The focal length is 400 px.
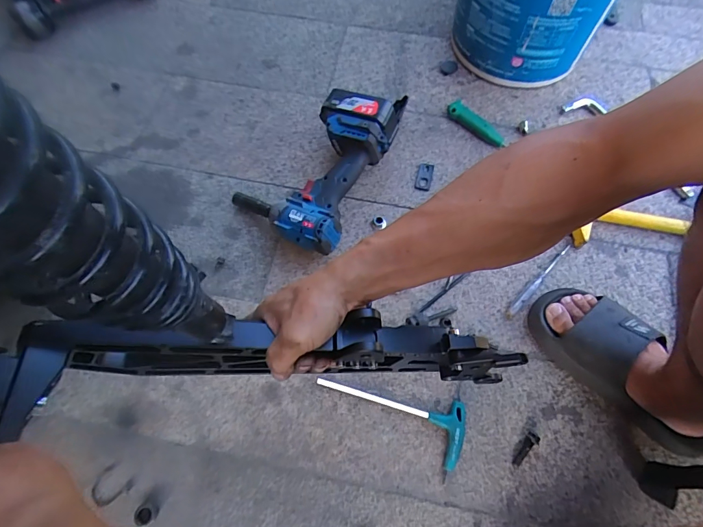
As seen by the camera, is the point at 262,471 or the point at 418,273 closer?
the point at 418,273

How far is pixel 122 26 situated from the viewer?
31.28 inches

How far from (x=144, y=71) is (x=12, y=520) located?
77.2 centimetres

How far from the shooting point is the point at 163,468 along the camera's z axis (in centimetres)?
51.0

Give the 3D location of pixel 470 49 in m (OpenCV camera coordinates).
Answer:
(0.210, -0.376, 0.697)

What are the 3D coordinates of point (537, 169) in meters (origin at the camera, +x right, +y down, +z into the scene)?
(0.135, -0.068, 0.285)

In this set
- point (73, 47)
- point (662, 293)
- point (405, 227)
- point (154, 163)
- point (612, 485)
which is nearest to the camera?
point (405, 227)

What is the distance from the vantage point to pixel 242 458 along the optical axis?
513 millimetres

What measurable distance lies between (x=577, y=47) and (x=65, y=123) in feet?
2.851

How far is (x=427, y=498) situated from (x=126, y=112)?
0.773 meters

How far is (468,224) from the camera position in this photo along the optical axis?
0.308 meters

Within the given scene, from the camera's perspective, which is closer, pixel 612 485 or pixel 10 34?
pixel 612 485

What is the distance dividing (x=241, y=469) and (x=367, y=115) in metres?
0.514

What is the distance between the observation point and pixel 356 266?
33.1 centimetres

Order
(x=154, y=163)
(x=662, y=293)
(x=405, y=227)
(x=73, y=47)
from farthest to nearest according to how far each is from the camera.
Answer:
1. (x=73, y=47)
2. (x=154, y=163)
3. (x=662, y=293)
4. (x=405, y=227)

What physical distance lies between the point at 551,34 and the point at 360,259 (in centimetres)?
54.6

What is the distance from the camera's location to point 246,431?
0.525 metres

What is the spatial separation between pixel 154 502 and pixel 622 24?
111.6cm

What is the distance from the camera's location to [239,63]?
0.778 m

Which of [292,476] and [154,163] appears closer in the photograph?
[292,476]

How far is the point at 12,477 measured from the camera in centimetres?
21.7

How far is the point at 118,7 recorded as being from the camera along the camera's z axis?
80.6 cm

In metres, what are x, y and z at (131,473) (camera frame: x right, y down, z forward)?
(-0.272, 0.260, 0.508)
